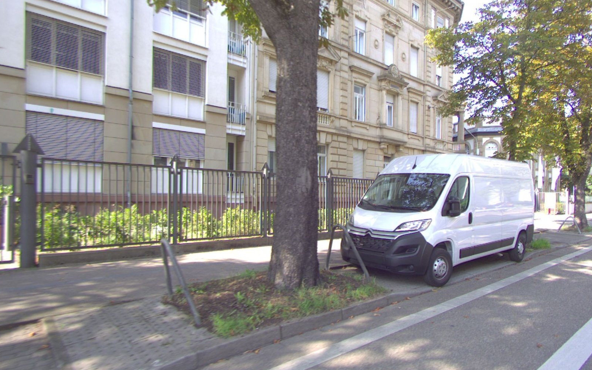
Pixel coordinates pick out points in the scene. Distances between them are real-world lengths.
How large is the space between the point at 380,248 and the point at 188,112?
1126 cm

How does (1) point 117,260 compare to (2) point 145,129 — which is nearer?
(1) point 117,260

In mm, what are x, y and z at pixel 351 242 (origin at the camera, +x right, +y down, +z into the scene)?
(1075, 1061, 6933)

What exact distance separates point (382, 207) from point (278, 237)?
2.60m

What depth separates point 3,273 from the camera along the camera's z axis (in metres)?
6.28

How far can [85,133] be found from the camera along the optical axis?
41.7 feet

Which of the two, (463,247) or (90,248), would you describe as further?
(90,248)

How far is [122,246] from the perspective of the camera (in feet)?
26.1

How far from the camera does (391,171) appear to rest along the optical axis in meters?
7.92

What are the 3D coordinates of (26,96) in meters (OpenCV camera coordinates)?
(-8.23, -2.60, 11.68)

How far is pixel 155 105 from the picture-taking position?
1436 cm

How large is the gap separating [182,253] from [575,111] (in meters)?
18.5

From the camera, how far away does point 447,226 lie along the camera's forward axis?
21.3 ft

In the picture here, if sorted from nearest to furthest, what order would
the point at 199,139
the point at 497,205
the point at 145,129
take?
the point at 497,205, the point at 145,129, the point at 199,139

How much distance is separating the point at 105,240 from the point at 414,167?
7.52 meters

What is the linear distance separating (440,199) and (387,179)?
4.79 feet

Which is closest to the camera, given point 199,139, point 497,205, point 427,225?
point 427,225

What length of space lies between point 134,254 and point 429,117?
2354 centimetres

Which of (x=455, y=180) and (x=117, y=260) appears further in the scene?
(x=117, y=260)

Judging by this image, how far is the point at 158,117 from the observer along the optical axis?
14.2m

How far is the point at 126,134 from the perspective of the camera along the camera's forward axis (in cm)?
1350

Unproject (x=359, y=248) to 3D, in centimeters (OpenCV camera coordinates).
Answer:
(118, 112, 668)

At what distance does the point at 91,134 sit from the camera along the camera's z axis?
42.1ft
